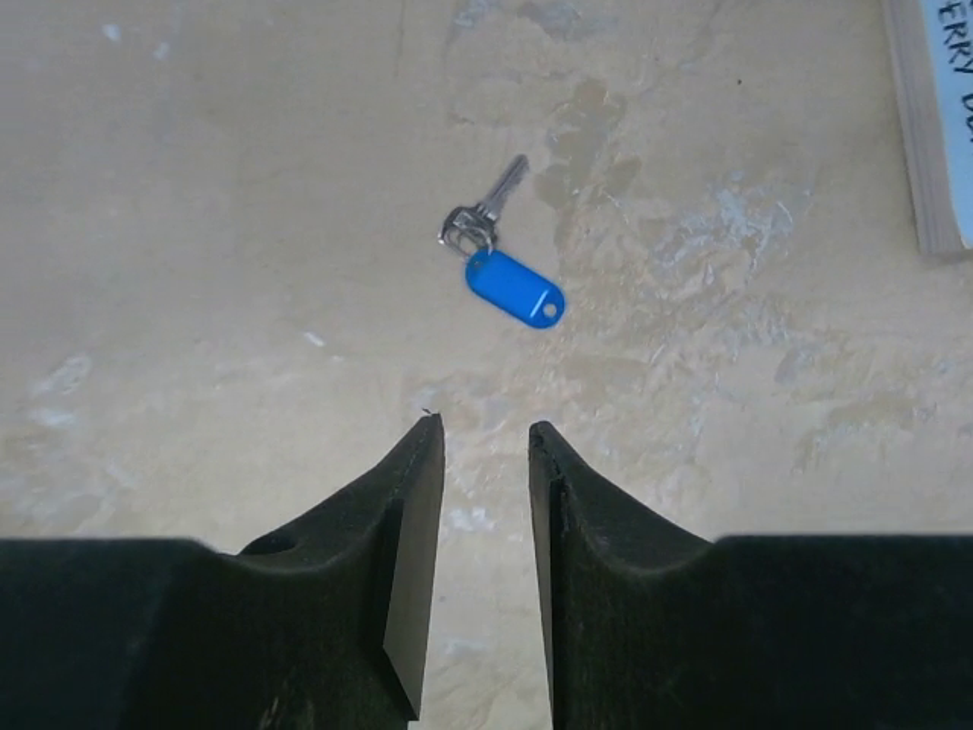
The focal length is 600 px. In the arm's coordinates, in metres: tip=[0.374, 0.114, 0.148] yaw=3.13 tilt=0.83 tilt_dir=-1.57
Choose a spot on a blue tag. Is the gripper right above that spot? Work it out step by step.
Blue tag: pixel (497, 277)
Spot straight below the gripper: (497, 390)
Gap right in the picture ≈ 0.000 m
Gap up in the picture ≈ 0.052 m
Picture right, in the arm's axes = (cos(yaw), sin(yaw)) = (cos(3.13), sin(3.13)) = (-1.000, 0.012)
Picture up, in the arm's axes = (-sin(yaw), cos(yaw)) = (-0.012, -1.000)
Move = gap right * picture right + gap up * picture up = 0.000 * (-1.000, 0.012) + 0.052 * (-0.012, -1.000) = (-0.001, -0.052) m
Target = tip + move = (0.374, 0.114) + (-0.001, -0.052) = (0.373, 0.062) m
Length of the move = sqrt((-0.001)^2 + (-0.052)^2) = 0.052 m
Lined up (within 0.02 m)? 0.052 >= 0.02, so no
